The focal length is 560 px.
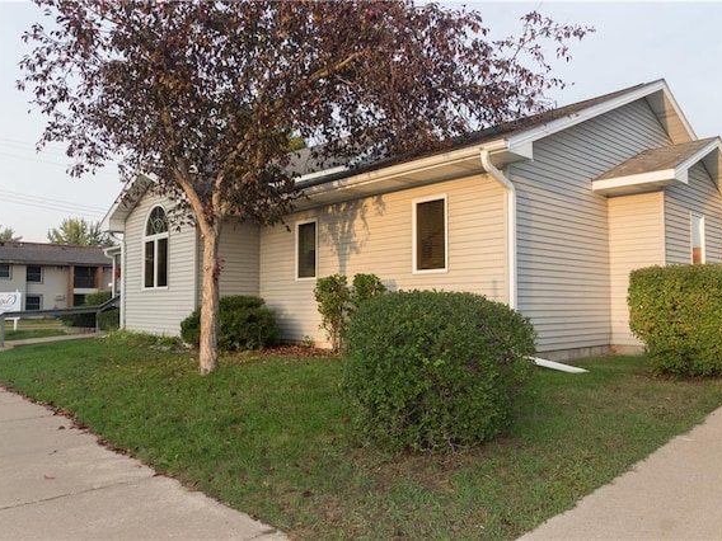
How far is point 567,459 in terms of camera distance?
4.36m

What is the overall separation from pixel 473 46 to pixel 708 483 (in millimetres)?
6418

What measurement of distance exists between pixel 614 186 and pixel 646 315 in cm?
321

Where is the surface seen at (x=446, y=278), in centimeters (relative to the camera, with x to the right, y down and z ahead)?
(142, 14, 921)

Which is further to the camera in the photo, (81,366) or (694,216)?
(694,216)

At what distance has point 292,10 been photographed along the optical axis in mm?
7032

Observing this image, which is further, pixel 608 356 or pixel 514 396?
pixel 608 356

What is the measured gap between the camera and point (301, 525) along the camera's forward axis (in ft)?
11.3

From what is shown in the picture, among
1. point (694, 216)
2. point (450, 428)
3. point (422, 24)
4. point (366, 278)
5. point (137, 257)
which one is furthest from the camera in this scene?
point (137, 257)

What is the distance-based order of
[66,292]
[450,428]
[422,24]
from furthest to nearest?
[66,292] → [422,24] → [450,428]

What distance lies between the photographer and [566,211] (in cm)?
950

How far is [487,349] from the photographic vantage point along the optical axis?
14.1 feet

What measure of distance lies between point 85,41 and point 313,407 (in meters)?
5.66

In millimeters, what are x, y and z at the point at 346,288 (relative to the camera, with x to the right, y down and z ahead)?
(-258, 328, 9975)

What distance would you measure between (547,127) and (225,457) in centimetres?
652

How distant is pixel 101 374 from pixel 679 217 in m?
10.6

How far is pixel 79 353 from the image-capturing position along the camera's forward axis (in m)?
11.1

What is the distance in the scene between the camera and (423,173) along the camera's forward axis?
8.93 metres

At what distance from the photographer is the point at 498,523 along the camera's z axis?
3341 mm

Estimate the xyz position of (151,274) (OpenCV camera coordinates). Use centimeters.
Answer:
(-532, 11, 1435)

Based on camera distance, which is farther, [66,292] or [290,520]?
[66,292]

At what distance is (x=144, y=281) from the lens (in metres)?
14.6

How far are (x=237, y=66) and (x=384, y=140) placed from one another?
8.50ft
